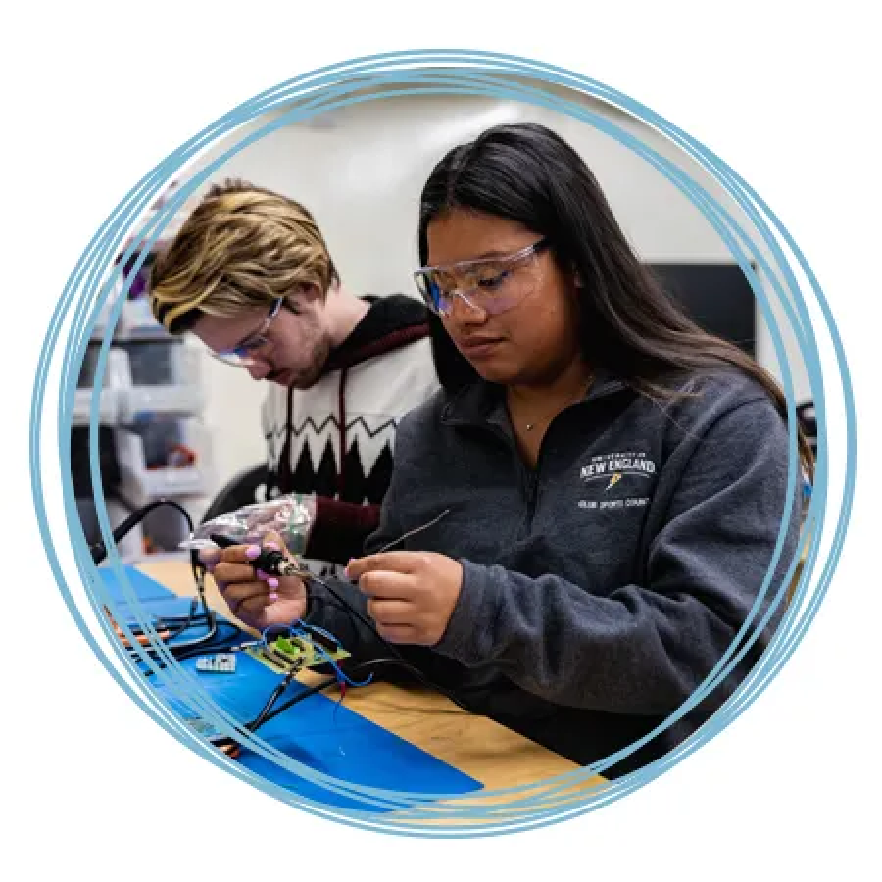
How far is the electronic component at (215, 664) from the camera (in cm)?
137.1
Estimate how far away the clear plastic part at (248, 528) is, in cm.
149.2
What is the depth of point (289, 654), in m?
1.344
